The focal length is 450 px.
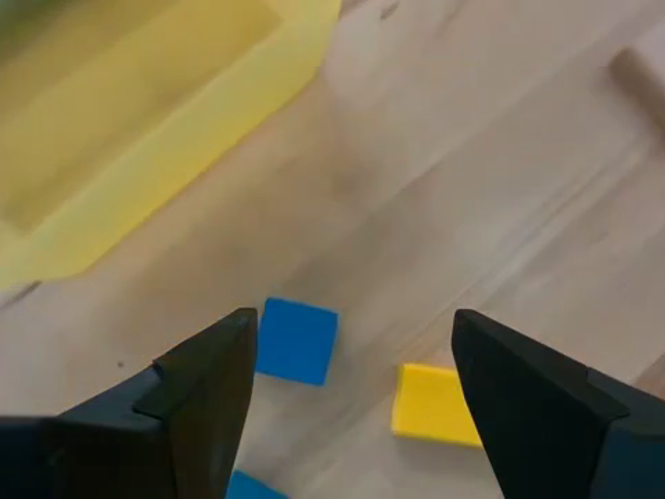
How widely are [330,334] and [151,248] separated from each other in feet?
0.303

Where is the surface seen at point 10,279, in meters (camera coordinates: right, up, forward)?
(-0.113, -0.010, 0.153)

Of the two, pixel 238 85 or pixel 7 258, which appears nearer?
pixel 7 258

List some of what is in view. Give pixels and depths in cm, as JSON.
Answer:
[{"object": "blue cube", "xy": [297, 340], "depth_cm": 18.2}]

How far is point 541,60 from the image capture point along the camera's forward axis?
22.5 cm

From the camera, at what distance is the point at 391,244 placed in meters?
0.210

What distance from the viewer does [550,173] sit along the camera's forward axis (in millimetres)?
217

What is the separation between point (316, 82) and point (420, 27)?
60 mm

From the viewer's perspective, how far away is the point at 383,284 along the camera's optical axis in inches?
8.15

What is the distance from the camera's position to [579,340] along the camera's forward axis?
207 millimetres

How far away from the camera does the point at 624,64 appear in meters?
0.221

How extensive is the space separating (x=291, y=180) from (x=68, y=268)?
10.4cm

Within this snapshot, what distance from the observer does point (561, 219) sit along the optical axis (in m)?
0.214

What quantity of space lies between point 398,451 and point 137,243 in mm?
151

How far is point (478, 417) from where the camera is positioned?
9.4 centimetres

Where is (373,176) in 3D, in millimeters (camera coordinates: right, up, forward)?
(19, 34, 214)

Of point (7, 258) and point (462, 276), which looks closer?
point (7, 258)
